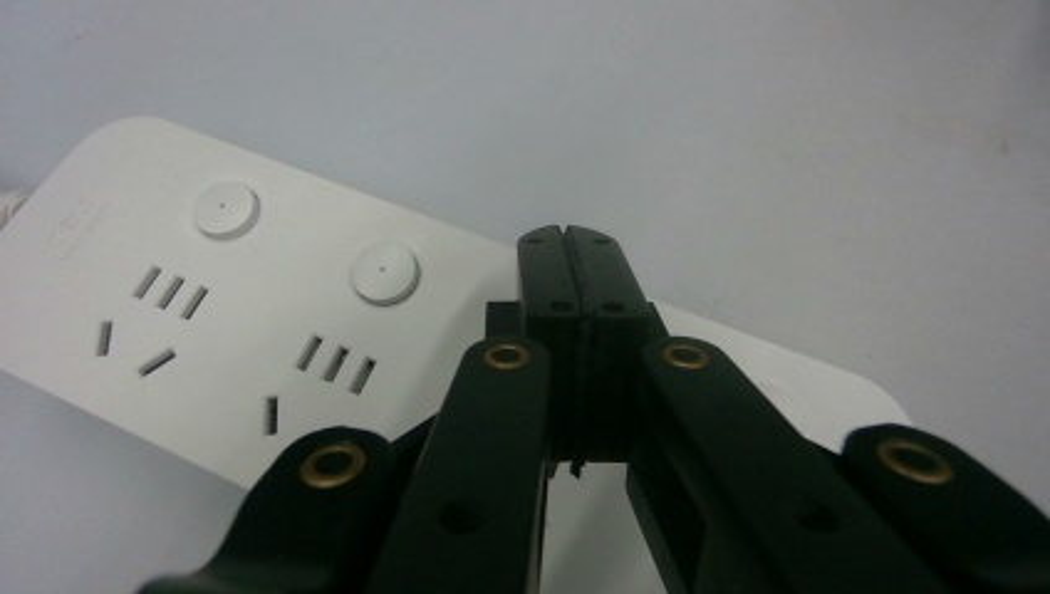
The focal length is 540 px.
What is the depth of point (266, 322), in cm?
11.8
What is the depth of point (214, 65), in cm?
18.5
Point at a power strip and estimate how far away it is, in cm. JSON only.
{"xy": [241, 308], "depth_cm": 11.9}
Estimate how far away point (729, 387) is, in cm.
7.0
